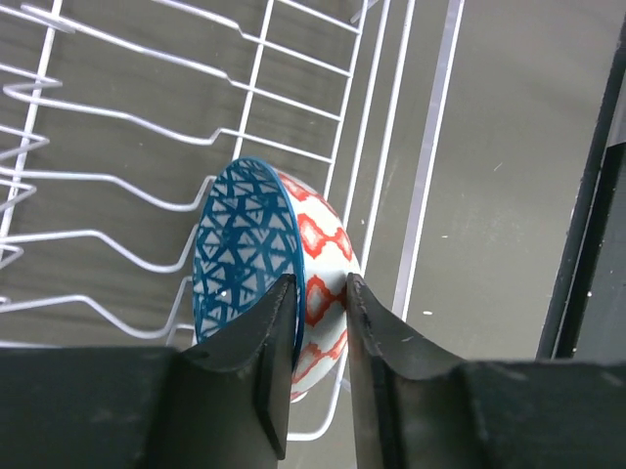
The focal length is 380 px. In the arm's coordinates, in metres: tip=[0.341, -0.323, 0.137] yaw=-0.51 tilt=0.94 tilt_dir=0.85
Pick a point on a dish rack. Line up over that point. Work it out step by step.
Dish rack: at (29, 85)
Where the gripper would land: (320, 284)
Offset right in the picture: about -0.142 m
Offset up in the picture: about 0.108 m
Picture right, in the arm's axes = (cos(yaw), sin(yaw)) = (cos(-0.51), sin(-0.51)) = (0.873, -0.488)
Picture up, in the arm's axes = (-sin(yaw), cos(yaw)) = (0.488, 0.873)
Move = offset right * picture right + offset up * picture up = -0.142 * (0.873, -0.488) + 0.108 * (0.488, 0.873) = (-0.071, 0.164) m
New position = tip + move = (0.341, -0.323) + (-0.071, 0.164) = (0.270, -0.159) m
Distance to move = sqrt((-0.071)^2 + 0.164^2) = 0.179 m
Lined up already (within 0.02 m)? 0.179 >= 0.02, so no
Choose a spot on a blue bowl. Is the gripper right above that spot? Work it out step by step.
Blue bowl: at (248, 244)
Where the gripper would land: (320, 284)
Offset right in the picture: about -0.022 m
Offset up in the picture: about 0.017 m
Picture right, in the arm's axes = (cos(yaw), sin(yaw)) = (cos(-0.51), sin(-0.51)) = (0.873, -0.488)
Picture up, in the arm's axes = (-sin(yaw), cos(yaw)) = (0.488, 0.873)
Move = offset right * picture right + offset up * picture up = -0.022 * (0.873, -0.488) + 0.017 * (0.488, 0.873) = (-0.011, 0.026) m
New position = tip + move = (0.341, -0.323) + (-0.011, 0.026) = (0.330, -0.297) m
Distance to move = sqrt((-0.011)^2 + 0.026^2) = 0.028 m
Lined up (within 0.02 m)? 0.028 >= 0.02, so no
